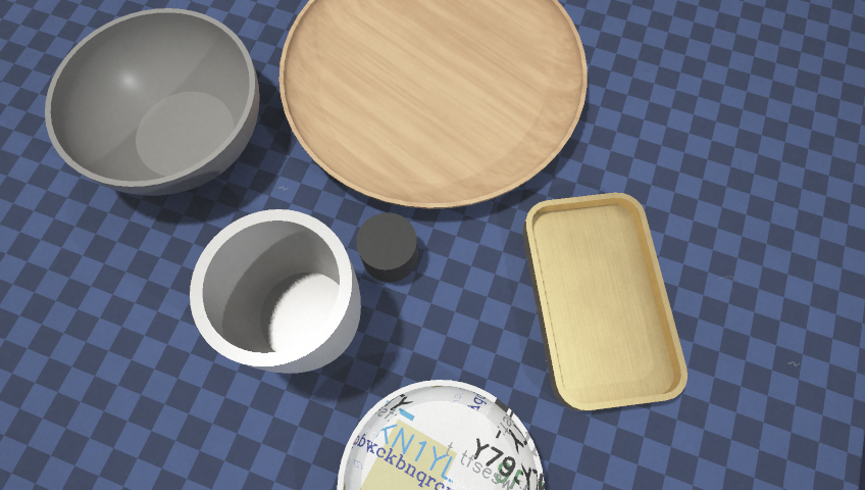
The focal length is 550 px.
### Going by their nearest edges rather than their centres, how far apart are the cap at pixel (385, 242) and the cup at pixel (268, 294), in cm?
0.8

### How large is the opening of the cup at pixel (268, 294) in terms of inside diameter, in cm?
4.8

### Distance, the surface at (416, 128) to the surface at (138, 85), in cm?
14.4

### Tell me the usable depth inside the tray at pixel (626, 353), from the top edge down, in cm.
0.8

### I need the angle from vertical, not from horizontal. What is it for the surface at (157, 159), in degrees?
90

